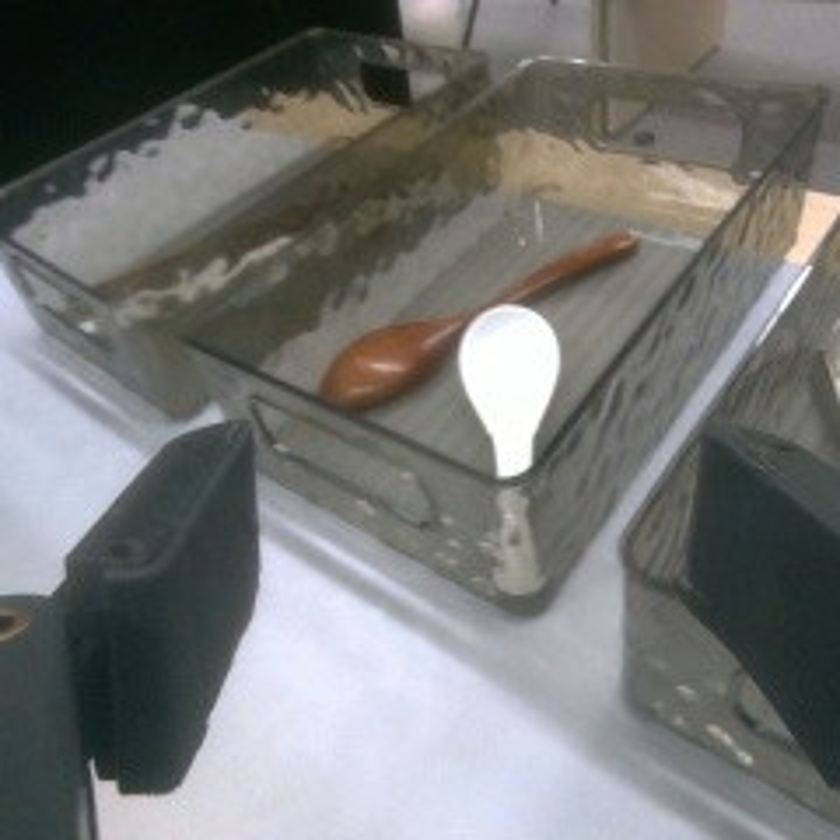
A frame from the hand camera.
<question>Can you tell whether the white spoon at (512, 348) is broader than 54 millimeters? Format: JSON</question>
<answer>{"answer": false}</answer>
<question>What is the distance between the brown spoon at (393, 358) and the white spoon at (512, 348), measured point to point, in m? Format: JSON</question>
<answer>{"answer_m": 0.054}</answer>
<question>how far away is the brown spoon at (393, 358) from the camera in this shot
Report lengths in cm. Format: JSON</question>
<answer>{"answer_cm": 34.6}</answer>
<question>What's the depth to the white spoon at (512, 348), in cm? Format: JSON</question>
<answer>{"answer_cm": 33.0}</answer>
